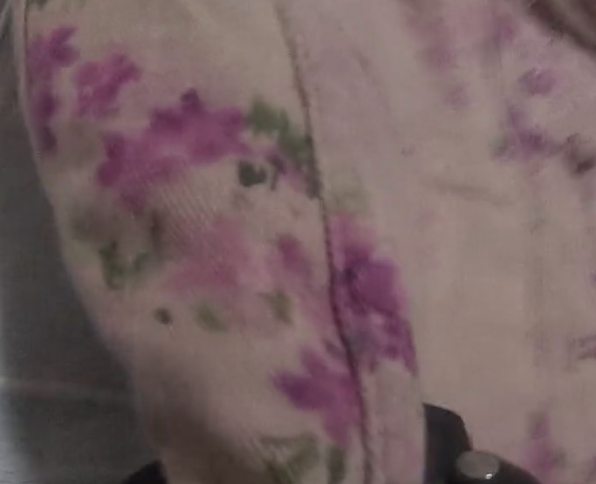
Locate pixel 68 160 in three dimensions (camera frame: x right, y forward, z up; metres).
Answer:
(-0.043, 0.093, 0.015)

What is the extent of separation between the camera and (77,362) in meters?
0.130

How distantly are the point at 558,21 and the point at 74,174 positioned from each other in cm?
34.3

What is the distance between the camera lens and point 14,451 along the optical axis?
0.371ft

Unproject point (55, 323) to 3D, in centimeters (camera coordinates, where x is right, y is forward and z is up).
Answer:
(-6.3, 12.9, -2.1)

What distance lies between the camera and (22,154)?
0.134 metres

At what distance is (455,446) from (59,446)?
0.314ft

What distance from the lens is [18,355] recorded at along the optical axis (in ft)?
0.398

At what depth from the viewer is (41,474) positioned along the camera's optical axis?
115 mm

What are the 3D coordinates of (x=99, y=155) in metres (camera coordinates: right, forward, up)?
(-0.036, 0.092, 0.015)

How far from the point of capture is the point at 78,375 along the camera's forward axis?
12.9 cm

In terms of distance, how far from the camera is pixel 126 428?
0.434 ft

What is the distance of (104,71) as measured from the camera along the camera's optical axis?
0.096m

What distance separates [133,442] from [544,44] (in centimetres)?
31.3

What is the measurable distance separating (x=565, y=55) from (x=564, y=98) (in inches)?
1.85

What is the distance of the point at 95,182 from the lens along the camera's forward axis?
0.091m

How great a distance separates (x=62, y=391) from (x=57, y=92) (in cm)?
7.4
